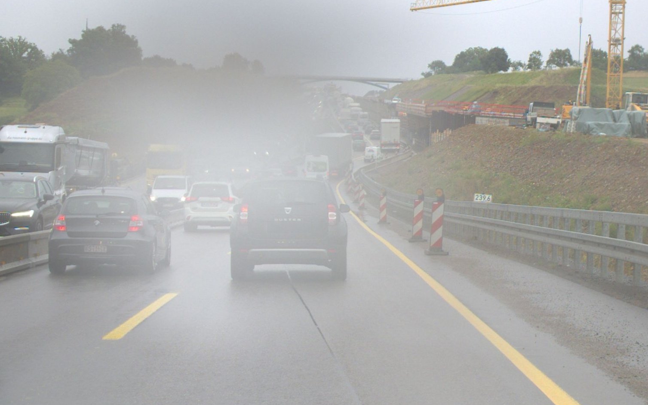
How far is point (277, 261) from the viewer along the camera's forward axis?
2218cm

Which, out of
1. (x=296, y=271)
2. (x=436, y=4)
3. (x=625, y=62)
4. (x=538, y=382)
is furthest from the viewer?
(x=436, y=4)

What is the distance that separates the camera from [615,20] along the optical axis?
9.19 meters

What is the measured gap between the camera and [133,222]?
2313 cm

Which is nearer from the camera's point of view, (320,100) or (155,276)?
(320,100)

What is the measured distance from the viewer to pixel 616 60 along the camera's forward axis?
9.23 metres

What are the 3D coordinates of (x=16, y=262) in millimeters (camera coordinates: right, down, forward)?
(-4819, 939, 23175)

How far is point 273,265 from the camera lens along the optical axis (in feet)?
72.2

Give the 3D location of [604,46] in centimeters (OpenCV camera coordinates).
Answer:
(175, -96, 914)

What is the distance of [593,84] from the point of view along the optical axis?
9223 millimetres

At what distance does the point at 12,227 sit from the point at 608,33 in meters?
18.7

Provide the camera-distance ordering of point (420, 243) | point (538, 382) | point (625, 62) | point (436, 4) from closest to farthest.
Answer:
point (625, 62) < point (538, 382) < point (420, 243) < point (436, 4)

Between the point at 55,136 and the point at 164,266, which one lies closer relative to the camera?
the point at 164,266

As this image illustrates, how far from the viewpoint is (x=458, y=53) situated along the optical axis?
3294cm

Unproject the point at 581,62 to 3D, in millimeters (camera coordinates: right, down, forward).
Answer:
(1635, -877, 9310)

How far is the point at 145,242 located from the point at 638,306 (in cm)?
1477

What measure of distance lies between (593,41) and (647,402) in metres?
2.27

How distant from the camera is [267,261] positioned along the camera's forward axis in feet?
72.2

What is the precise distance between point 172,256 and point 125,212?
1.00 metres

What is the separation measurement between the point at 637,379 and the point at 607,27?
218 cm

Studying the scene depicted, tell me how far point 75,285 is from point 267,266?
3.28m

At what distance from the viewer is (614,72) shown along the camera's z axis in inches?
360
